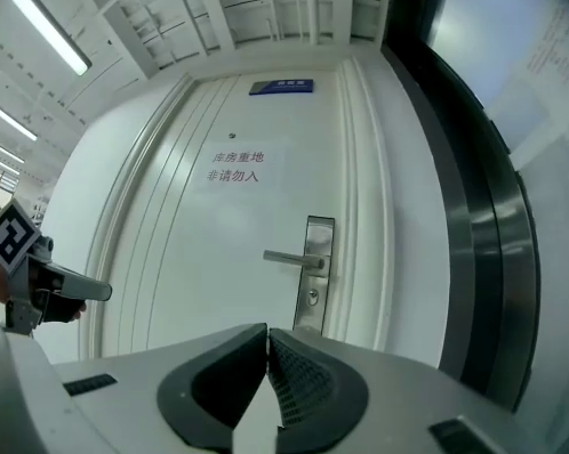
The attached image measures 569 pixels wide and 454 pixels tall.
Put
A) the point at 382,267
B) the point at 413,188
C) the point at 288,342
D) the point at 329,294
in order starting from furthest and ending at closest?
the point at 413,188
the point at 329,294
the point at 382,267
the point at 288,342

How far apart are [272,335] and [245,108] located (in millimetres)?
823

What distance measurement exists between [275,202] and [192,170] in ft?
1.146

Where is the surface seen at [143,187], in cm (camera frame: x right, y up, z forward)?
(-58.0, 17.6, 58.4)

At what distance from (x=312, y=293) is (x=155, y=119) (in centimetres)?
105.7

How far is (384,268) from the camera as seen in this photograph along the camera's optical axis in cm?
34.2

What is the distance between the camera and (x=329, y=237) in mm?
429

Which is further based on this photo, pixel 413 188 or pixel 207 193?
pixel 207 193

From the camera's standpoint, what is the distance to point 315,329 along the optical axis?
0.355 meters

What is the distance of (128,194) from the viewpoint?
556mm

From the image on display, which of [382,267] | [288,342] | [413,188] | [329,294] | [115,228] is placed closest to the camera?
[288,342]

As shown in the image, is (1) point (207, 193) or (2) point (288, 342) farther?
(1) point (207, 193)

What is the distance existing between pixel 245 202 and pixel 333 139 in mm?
358

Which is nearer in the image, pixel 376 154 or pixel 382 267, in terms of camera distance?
pixel 382 267

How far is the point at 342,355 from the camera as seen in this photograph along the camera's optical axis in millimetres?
65

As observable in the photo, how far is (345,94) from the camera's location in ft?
1.911

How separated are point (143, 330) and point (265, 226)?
1.701 feet

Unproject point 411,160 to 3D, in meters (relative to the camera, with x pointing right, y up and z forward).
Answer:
(0.384, 0.207, 0.448)

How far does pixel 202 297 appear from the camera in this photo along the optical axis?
41.5 centimetres

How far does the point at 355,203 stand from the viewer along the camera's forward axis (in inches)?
16.54

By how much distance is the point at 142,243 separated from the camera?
0.495 metres

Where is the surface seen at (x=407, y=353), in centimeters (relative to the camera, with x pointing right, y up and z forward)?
(28.3, -27.6, 28.5)

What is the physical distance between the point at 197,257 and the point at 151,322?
0.873 feet
